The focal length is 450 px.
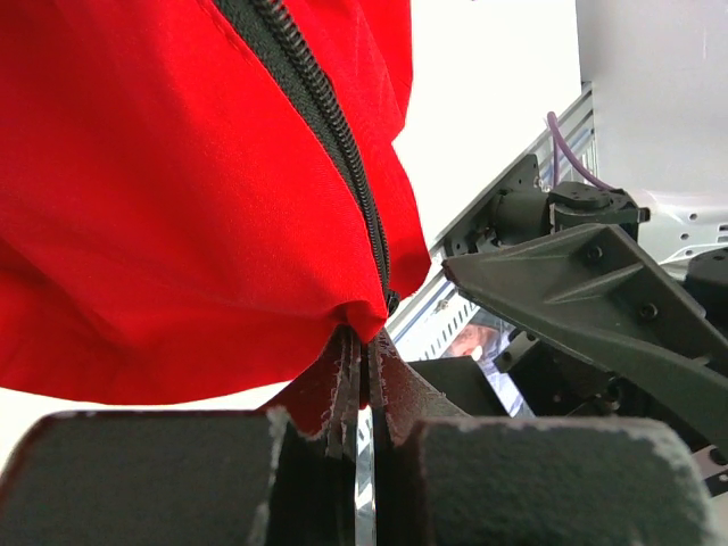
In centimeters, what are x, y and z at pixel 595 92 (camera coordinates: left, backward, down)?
(-34.3, -65.6, -27.5)

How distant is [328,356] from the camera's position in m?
0.11

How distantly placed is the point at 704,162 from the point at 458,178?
1.420ft

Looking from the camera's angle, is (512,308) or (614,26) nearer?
(512,308)

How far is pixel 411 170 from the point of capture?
0.39 m

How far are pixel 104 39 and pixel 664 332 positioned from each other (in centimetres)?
19.1

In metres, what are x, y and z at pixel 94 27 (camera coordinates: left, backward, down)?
(0.060, -0.099, -0.056)

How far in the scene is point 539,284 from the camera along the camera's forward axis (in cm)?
15.7

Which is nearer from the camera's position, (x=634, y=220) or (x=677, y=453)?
(x=677, y=453)

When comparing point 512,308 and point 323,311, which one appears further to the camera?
point 512,308

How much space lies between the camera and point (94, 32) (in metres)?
0.10

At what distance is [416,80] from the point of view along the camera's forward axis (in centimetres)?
37.6

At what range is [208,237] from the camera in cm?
12.1

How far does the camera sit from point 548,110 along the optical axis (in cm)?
56.1

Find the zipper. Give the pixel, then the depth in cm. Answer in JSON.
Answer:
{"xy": [324, 114], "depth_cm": 10.5}

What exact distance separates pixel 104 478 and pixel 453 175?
0.43m

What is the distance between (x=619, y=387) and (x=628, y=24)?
0.59 meters

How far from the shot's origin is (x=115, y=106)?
0.11m
